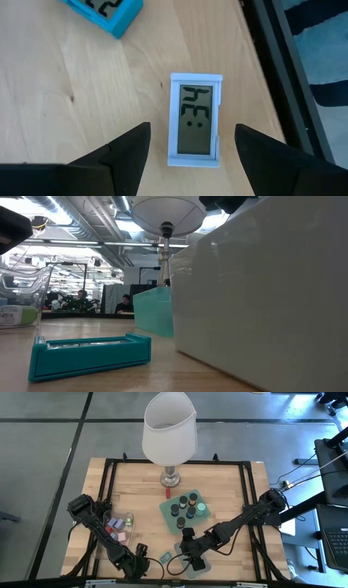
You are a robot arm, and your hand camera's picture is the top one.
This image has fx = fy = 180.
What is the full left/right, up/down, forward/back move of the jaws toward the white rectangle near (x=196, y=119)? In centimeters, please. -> right: 0.4 cm / up: 0.2 cm / forward: 1.1 cm
